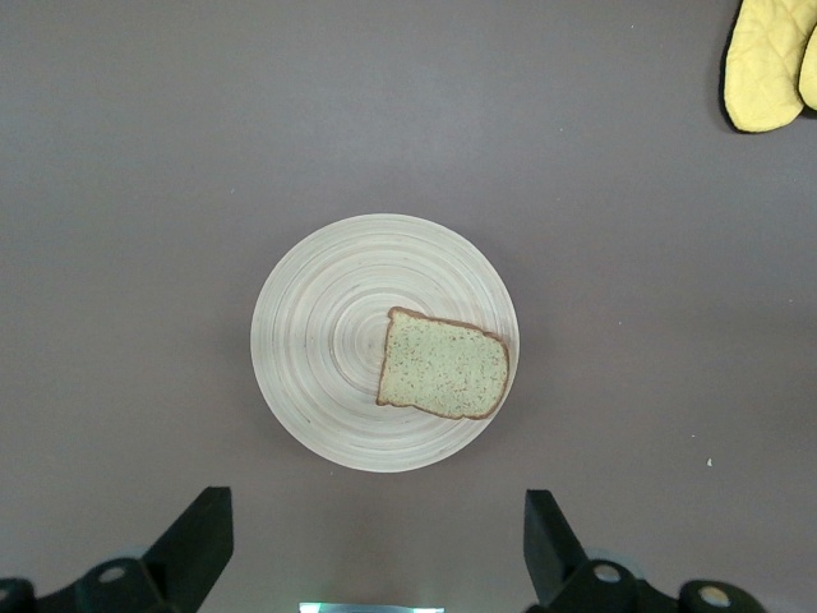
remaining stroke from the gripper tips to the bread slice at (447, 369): 38.3 centimeters
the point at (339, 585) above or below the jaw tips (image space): below
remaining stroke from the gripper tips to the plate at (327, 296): 39.8 centimeters
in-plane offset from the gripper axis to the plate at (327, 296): 8.6 centimeters left, 4.5 centimeters up
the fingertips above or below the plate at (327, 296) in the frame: below
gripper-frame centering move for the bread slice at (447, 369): 4.8 centimeters right, 3.5 centimeters down
